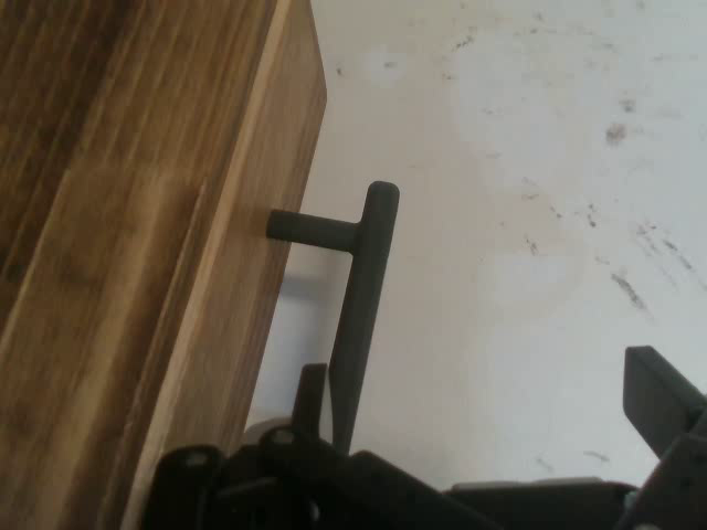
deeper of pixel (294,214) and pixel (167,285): pixel (294,214)
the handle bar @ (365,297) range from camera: 0.280 m
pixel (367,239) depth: 0.289 m
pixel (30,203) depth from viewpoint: 0.230 m
